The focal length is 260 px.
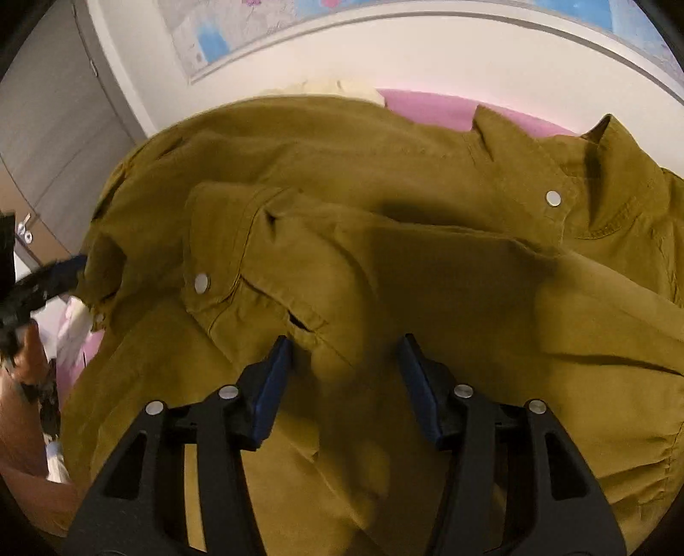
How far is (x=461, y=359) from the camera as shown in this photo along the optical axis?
10.7 centimetres

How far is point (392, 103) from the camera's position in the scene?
239 millimetres

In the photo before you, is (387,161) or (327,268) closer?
(327,268)

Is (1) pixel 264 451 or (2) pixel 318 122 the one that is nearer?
(1) pixel 264 451

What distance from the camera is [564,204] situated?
12.9cm

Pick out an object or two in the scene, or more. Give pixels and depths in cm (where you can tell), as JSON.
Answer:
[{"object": "grey door", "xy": [51, 128]}, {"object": "shirt", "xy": [427, 265], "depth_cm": 11.7}]

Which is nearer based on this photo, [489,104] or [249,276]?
[249,276]

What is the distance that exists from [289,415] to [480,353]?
9.3 cm

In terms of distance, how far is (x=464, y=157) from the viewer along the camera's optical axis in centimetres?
16.9

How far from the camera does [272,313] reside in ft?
0.424

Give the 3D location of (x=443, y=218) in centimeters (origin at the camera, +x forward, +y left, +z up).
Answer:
(14.0, -5.7, 3.4)

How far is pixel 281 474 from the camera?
0.338 ft

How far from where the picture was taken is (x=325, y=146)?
16.4cm

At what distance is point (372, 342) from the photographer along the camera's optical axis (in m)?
0.114

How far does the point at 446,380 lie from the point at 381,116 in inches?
7.70

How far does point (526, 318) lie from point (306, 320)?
10.6 cm

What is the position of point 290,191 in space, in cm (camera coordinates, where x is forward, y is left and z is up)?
(14.2, 3.0, 4.9)

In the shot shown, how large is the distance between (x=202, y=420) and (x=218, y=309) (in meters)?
0.088
